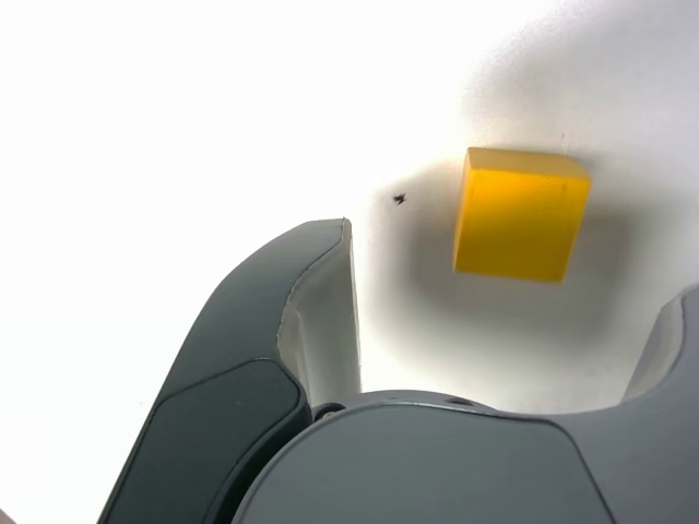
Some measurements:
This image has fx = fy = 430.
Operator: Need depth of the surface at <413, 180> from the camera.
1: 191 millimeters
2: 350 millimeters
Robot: 1
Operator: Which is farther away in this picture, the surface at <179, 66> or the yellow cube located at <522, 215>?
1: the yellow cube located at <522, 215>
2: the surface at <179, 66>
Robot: 2
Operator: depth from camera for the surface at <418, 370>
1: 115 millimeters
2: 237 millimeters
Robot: 2
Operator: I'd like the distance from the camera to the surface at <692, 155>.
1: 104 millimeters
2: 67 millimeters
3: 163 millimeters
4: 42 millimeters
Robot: 3
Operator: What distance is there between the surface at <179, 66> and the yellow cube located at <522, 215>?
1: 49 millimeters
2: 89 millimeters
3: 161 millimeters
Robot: 3
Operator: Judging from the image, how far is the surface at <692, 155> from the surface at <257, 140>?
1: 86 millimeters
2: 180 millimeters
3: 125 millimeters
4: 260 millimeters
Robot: 2
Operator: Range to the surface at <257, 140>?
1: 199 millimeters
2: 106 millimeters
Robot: 1
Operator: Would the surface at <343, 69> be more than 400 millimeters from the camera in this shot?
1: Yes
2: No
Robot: 2
